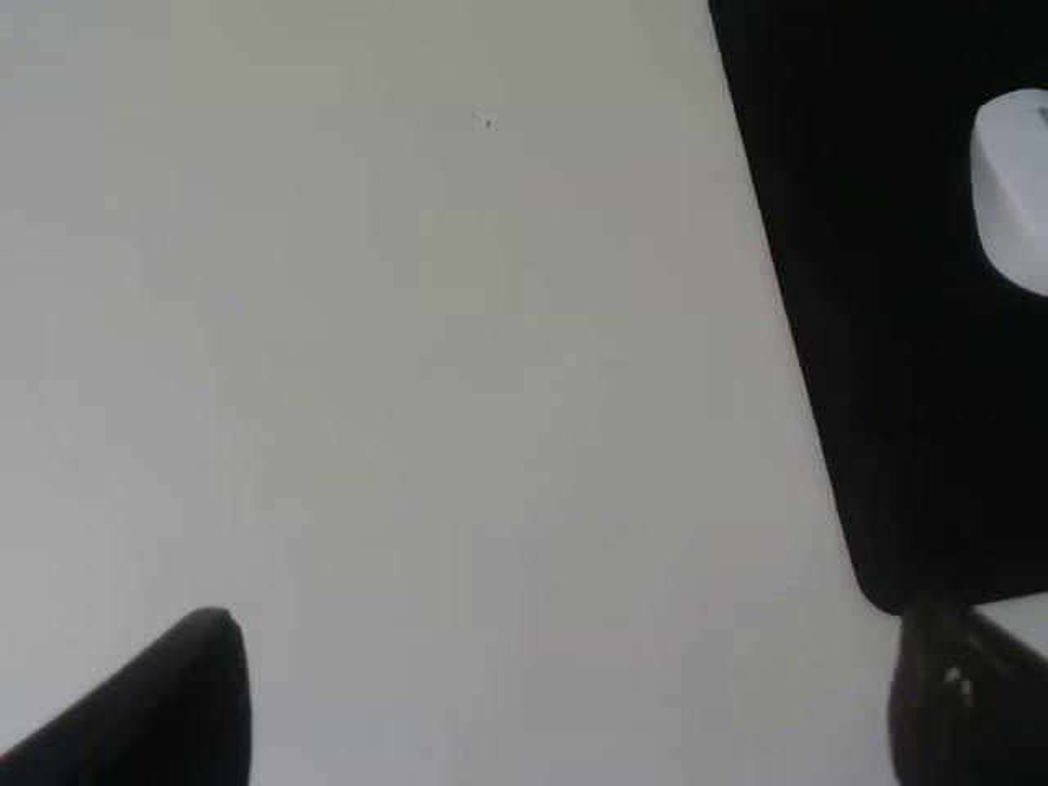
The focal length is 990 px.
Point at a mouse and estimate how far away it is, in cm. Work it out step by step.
Pixel: (1016, 180)
Opposite edges: (1008, 92), (1008, 280)
Size in pixels = 280 - 92 = 188 px
Physical size ≈ 8.4 cm
Depth = focal length * physical size / size in pixels = 990 * 8.4 / 188 = 44.2 cm
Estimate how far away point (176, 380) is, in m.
0.396
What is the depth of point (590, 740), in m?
0.367
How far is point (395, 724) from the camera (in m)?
0.364
